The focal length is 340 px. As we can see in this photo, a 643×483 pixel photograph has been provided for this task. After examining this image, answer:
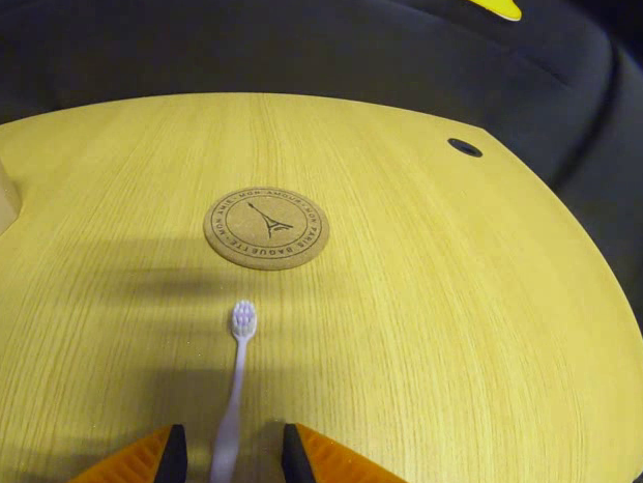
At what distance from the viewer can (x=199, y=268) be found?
0.197 m

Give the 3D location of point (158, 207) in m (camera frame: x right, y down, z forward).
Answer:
(-0.121, -0.032, 0.232)

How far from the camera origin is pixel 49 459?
8.5 centimetres

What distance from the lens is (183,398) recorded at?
0.134 m

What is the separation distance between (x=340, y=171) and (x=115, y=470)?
307 millimetres

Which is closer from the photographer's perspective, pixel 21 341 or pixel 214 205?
pixel 21 341

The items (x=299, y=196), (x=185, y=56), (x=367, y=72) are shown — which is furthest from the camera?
(x=367, y=72)

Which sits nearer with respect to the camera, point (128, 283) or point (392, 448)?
point (392, 448)

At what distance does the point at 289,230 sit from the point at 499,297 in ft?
0.584

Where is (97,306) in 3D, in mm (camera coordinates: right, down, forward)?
(-129, 41, 159)

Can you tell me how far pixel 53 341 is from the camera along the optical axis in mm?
134

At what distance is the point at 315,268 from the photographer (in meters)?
0.216

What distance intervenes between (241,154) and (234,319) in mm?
205

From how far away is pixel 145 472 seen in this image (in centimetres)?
7.5

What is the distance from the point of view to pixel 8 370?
11.0 cm

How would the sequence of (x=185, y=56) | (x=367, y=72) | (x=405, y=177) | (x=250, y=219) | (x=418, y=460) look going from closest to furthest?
(x=418, y=460) → (x=250, y=219) → (x=405, y=177) → (x=185, y=56) → (x=367, y=72)

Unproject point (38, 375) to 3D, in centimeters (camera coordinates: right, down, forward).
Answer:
(-14.8, 7.9, 11.6)

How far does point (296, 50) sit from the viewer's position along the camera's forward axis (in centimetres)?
41.0

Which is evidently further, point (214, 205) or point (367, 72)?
point (367, 72)

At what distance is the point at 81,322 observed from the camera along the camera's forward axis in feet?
0.486

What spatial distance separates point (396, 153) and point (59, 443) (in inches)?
16.54

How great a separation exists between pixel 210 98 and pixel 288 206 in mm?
295

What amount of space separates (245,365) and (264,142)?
0.863 feet
